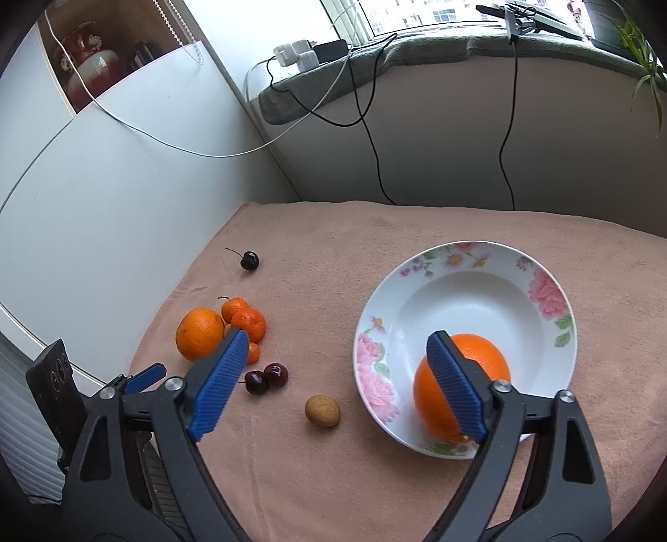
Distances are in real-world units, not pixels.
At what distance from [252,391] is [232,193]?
0.42 metres

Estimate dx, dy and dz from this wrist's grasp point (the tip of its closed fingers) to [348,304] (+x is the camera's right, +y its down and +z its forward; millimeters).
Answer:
(12, 6, 134)

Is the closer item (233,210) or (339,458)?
(339,458)

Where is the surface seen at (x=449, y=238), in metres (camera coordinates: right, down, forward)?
(0.125, -0.027, 0.263)

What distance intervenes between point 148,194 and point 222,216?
17.2 centimetres

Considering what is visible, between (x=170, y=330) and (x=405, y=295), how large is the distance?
1.227 feet

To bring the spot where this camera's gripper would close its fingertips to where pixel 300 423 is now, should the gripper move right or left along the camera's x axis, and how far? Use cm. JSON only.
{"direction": "left", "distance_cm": 3.3}

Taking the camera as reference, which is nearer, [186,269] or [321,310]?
[321,310]

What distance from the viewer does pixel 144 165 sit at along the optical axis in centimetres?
33.0

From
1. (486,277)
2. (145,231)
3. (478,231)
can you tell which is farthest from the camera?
(145,231)

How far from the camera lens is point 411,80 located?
29.3cm

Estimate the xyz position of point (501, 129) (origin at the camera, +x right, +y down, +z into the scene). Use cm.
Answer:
(24.1, -19.5, 27.9)

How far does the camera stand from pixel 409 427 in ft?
0.47

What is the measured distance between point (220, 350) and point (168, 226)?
413mm

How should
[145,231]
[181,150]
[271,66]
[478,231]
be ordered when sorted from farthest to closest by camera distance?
[271,66] → [181,150] → [145,231] → [478,231]

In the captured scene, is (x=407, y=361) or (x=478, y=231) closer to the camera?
(x=407, y=361)

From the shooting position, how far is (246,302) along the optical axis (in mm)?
328

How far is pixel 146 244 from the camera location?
36.1cm

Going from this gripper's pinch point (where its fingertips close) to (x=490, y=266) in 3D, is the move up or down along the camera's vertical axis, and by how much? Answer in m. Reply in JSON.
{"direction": "up", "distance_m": 0.034}

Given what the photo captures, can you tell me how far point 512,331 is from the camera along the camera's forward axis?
0.556 feet

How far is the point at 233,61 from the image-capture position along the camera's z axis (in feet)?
1.33

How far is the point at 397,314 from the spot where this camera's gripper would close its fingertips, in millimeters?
101

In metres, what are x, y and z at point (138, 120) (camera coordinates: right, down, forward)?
(-0.344, -0.250, 0.294)

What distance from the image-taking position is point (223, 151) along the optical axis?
1.522 feet

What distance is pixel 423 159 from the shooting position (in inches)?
15.36

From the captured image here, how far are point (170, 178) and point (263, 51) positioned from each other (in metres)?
0.40

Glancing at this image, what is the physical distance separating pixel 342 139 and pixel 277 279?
288 millimetres
